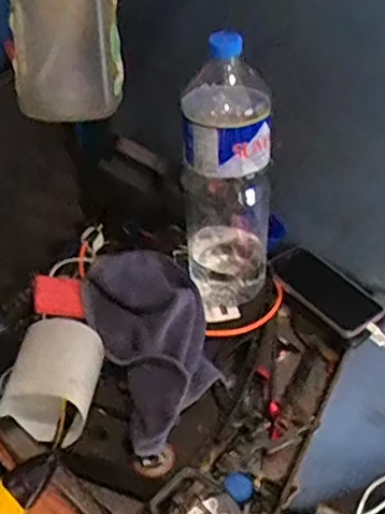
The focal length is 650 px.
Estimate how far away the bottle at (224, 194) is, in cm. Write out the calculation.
Edge pixels: (226, 29), (224, 321)
Real size ≈ 32.0 cm
Size in pixels = √((226 − 224)² + (321 − 29)²) = 292 px
Distance from the camera = focal length × real size ÷ size in pixels = 650 × 32.0 ÷ 292 = 71.2 cm
